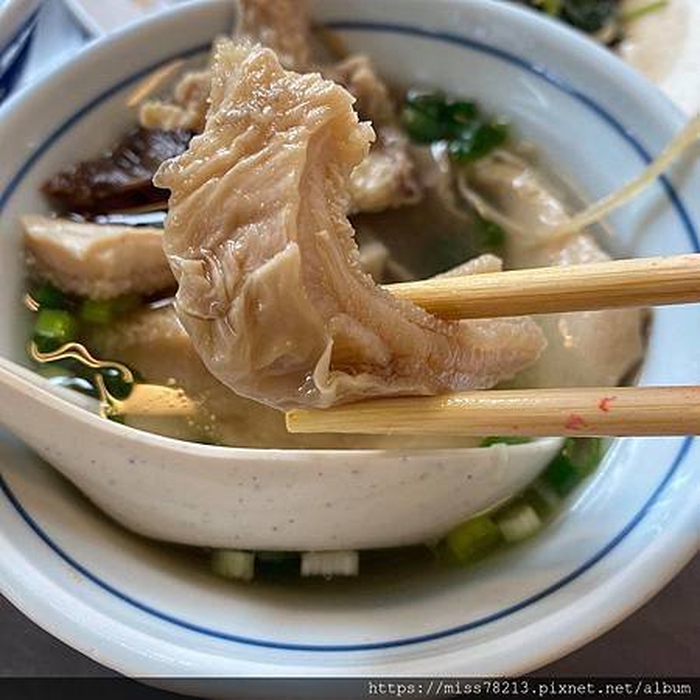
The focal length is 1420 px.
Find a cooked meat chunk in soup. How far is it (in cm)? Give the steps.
Location: (218, 400)
Edge pixels: (87, 332), (476, 444)
Span in the image = √((476 - 87)² + (444 - 332)²) = 405 px
Actual span ≈ 7.4 cm
Distance from the camera = focal length · actual span / span in the image = 1420 · 7.4 / 405 = 25.9 cm
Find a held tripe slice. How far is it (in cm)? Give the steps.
Location: (302, 255)
Edge pixels: (212, 69), (399, 392)
Span in the image = √((399 - 212)² + (392 - 69)²) = 373 px
Actual span ≈ 5.4 cm
Distance from the camera = focal length · actual span / span in the image = 1420 · 5.4 / 373 = 20.6 cm
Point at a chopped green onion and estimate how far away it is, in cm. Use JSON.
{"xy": [473, 539], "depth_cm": 24.3}
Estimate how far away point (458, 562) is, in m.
0.242
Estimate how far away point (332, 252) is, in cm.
20.5
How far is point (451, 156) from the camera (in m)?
0.300
